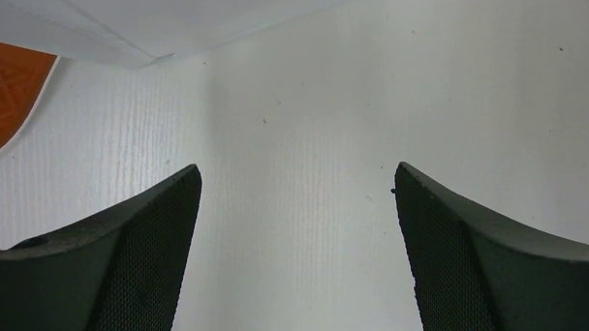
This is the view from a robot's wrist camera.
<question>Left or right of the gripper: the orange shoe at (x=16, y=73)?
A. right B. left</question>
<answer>B. left</answer>
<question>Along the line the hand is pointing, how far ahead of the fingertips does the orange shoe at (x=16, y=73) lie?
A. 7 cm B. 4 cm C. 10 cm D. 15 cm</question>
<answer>C. 10 cm</answer>
